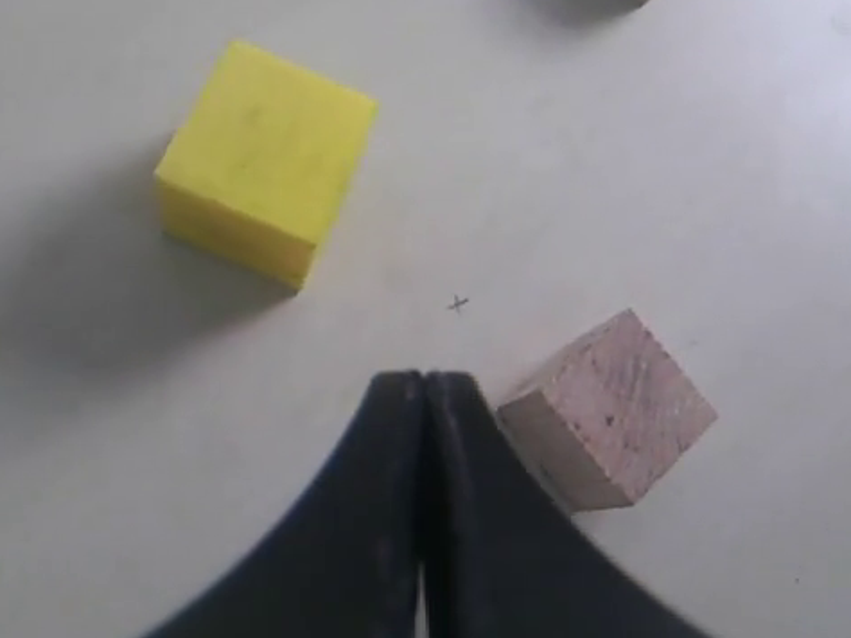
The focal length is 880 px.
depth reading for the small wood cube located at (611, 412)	12.2 inches
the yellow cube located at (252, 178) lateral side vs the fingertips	left
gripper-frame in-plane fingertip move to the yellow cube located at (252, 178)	2.3 inches left; 1.0 inches down
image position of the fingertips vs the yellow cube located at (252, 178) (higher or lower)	lower
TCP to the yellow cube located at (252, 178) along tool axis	7.2 inches
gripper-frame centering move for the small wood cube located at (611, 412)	2.5 inches right; 4.2 inches down
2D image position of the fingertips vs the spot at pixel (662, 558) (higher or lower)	higher
